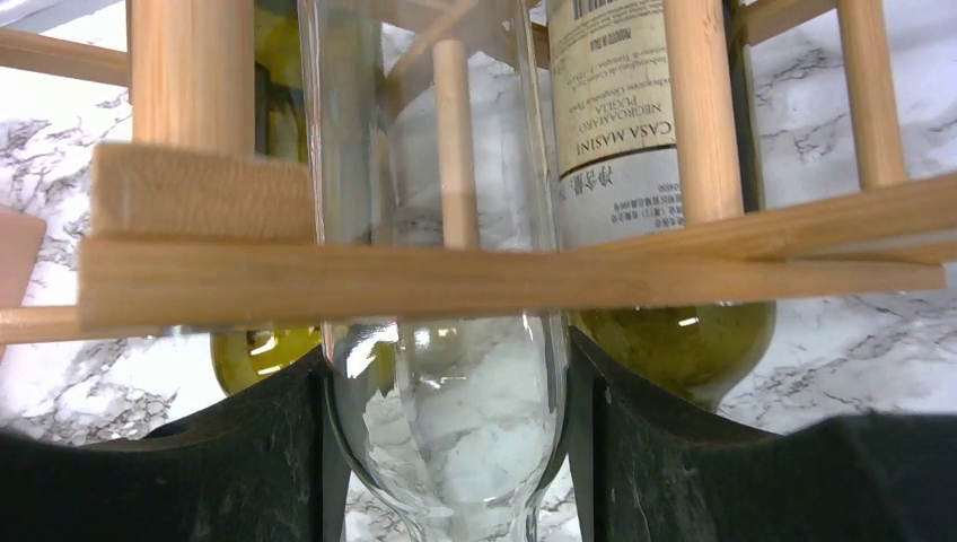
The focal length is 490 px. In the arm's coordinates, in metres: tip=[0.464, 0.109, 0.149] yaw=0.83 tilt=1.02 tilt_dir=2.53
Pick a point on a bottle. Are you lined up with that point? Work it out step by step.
Bottle: at (692, 347)
Where the gripper would land if lowered straight down: (464, 336)
Gap right in the picture ≈ 0.071 m
Gap up in the picture ≈ -0.005 m
Picture right, in the arm's axes = (cos(yaw), sin(yaw)) = (cos(0.83), sin(0.83)) = (0.675, 0.738)
Picture up, in the arm's axes = (-sin(yaw), cos(yaw)) = (-0.738, 0.675)
Move = gap right · picture right + gap up · picture up = 0.071 · (0.675, 0.738) + (-0.005) · (-0.738, 0.675) = (0.052, 0.049) m
New position = tip + move = (0.464, 0.109) + (0.052, 0.049) = (0.516, 0.158) m
Length of the move = √(0.052² + 0.049²) = 0.071 m
Lined up (within 0.02 m)? 0.071 ≥ 0.02, so no
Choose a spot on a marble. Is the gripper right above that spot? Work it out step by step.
Marble: at (862, 352)
Where the gripper would land if lowered straight down: (464, 336)
Gap right in the picture ≈ 0.170 m
Gap up in the picture ≈ -0.008 m
Picture right, in the arm's axes = (cos(yaw), sin(yaw)) = (cos(0.83), sin(0.83)) = (0.675, 0.738)
Picture up, in the arm's axes = (-sin(yaw), cos(yaw)) = (-0.738, 0.675)
Move = gap right · picture right + gap up · picture up = 0.170 · (0.675, 0.738) + (-0.008) · (-0.738, 0.675) = (0.121, 0.120) m
New position = tip + move = (0.464, 0.109) + (0.121, 0.120) = (0.585, 0.229) m
Length of the move = √(0.121² + 0.120²) = 0.170 m
Lined up (within 0.02 m)? 0.170 ≥ 0.02, so no
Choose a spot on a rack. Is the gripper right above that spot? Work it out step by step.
Rack: at (832, 247)
Where the gripper would land if lowered straight down: (464, 336)
Gap right in the picture ≈ 0.081 m
Gap up in the picture ≈ 0.015 m
Picture right, in the arm's axes = (cos(yaw), sin(yaw)) = (cos(0.83), sin(0.83)) = (0.675, 0.738)
Picture up, in the arm's axes = (-sin(yaw), cos(yaw)) = (-0.738, 0.675)
Move = gap right · picture right + gap up · picture up = 0.081 · (0.675, 0.738) + 0.015 · (-0.738, 0.675) = (0.044, 0.070) m
New position = tip + move = (0.464, 0.109) + (0.044, 0.070) = (0.508, 0.179) m
Length of the move = √(0.044² + 0.070²) = 0.083 m
Lined up (within 0.02 m)? 0.083 ≥ 0.02, so no
